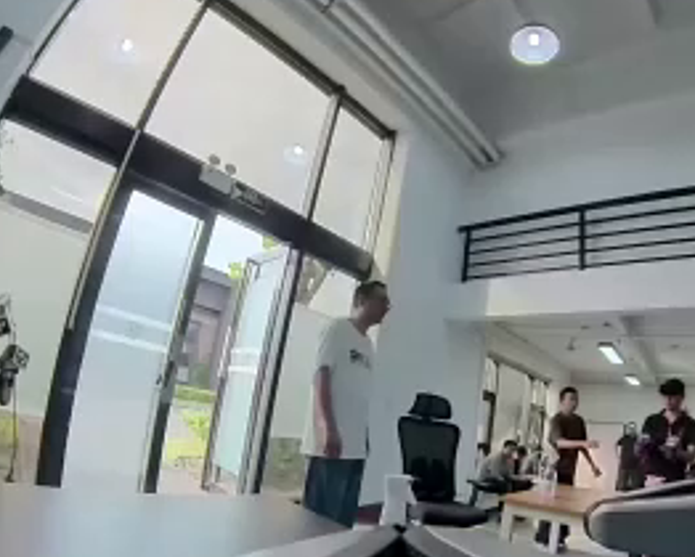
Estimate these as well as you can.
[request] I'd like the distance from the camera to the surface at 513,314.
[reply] 4.288 m
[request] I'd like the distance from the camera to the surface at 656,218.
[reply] 3.481 m
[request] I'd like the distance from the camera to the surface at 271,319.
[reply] 3.577 m
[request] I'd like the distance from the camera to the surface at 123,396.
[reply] 2.629 m
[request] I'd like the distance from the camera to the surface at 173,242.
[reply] 3.061 m
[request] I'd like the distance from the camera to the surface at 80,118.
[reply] 2.592 m
